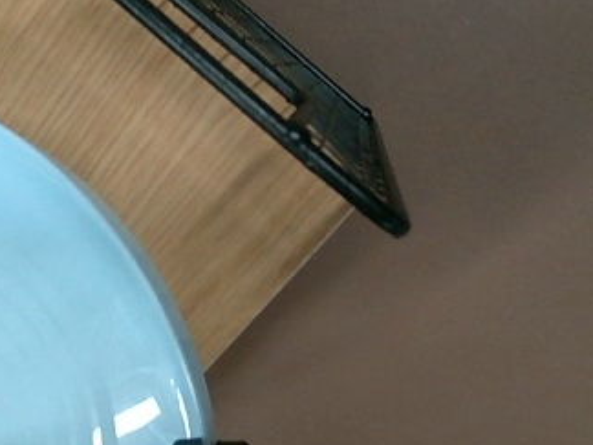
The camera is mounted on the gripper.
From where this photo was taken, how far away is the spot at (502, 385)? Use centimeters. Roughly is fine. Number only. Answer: 41
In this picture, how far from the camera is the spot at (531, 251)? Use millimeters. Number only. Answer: 386
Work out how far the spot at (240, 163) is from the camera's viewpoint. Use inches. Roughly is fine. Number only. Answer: 9
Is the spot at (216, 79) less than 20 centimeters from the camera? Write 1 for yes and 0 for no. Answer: 1
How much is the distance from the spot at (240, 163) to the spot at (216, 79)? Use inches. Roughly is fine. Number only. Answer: 4
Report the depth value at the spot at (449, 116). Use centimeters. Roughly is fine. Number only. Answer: 37
